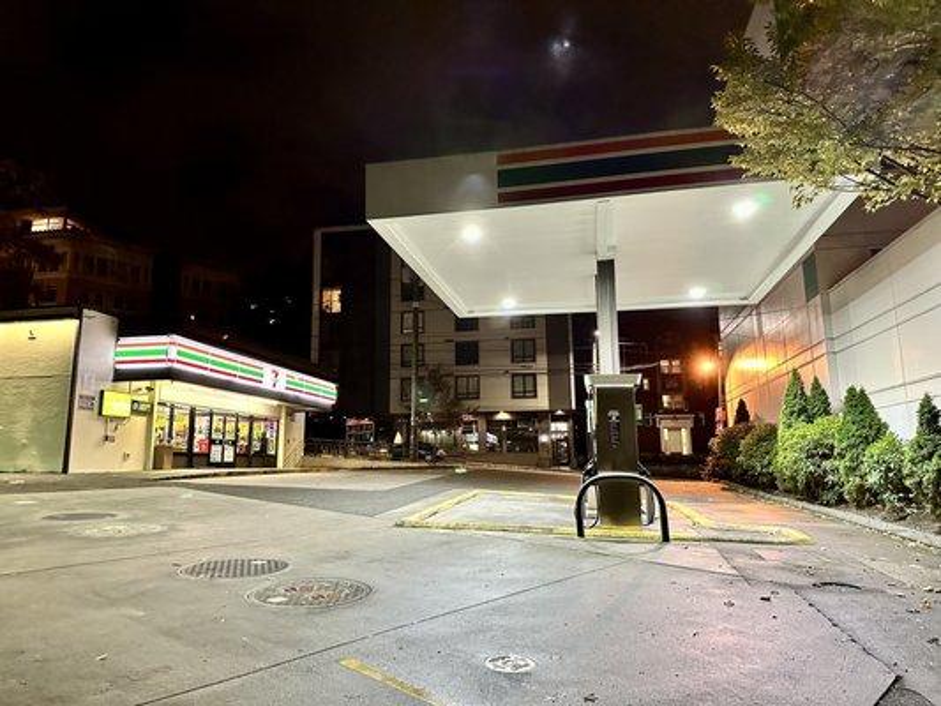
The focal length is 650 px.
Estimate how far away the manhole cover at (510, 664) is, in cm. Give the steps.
Endpoints: (484, 664), (535, 664)
True span ≈ 31.6 cm
Span in the image = 535 − 484 = 51 px
Distance from the camera = focal length × true span ÷ span in the image = 650 × 31.6 ÷ 51 = 402.7 cm
